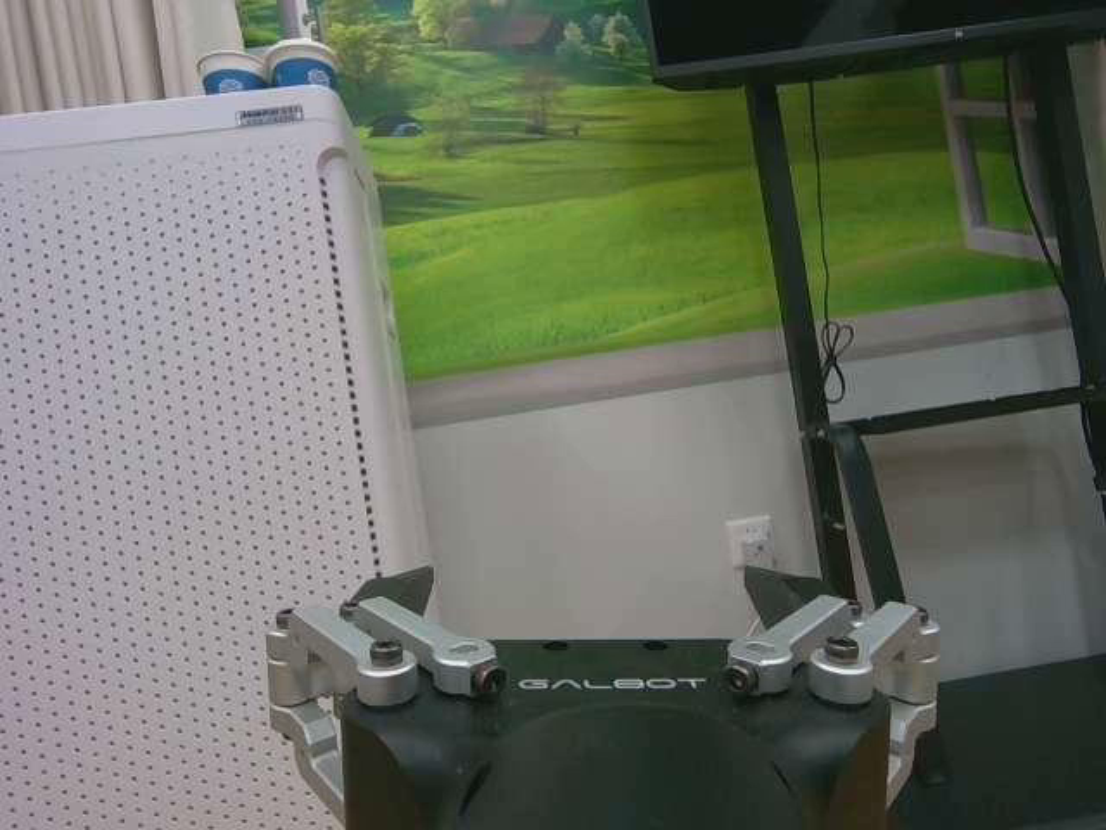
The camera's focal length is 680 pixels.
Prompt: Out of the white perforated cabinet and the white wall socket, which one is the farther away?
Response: white wall socket

